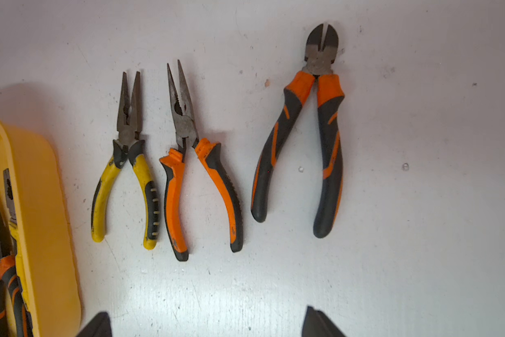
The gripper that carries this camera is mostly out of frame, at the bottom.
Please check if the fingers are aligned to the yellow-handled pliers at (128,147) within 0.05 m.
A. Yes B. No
B.

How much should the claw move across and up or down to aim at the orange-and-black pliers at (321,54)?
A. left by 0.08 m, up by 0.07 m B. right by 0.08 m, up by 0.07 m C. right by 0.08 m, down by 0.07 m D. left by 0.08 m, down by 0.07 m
B.

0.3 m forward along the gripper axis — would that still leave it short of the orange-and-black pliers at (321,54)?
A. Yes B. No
B.

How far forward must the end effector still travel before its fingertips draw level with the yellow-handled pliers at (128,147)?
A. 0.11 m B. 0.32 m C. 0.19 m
C.

